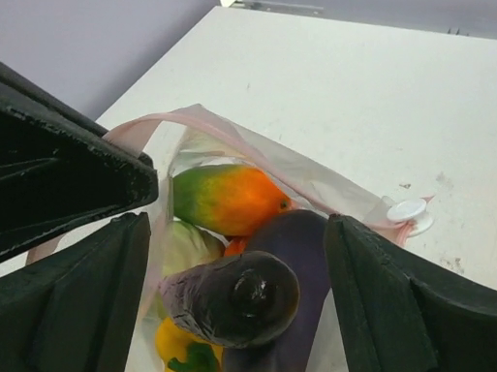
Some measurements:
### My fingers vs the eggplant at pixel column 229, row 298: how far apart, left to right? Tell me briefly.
Roughly 0.4 cm to the left for the eggplant at pixel column 229, row 298.

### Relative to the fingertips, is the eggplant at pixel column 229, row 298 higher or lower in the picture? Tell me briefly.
In the picture, the eggplant at pixel column 229, row 298 appears lower than the fingertips.

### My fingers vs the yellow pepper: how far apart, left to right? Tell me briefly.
Roughly 3.5 cm to the left for the yellow pepper.

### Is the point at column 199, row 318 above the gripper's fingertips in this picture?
No.

